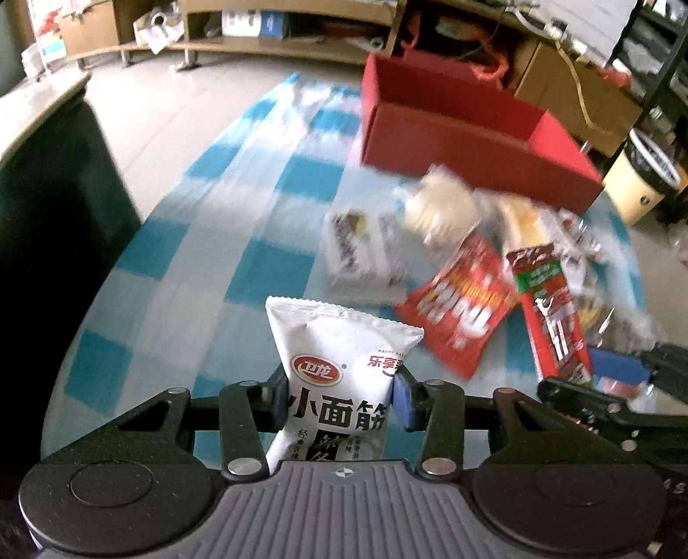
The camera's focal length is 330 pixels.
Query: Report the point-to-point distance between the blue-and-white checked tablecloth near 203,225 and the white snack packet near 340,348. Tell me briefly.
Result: About 19 cm.
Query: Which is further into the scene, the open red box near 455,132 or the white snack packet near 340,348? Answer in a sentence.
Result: The open red box is the farther one.
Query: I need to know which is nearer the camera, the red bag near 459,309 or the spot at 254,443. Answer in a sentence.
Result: The spot at 254,443 sits closer.
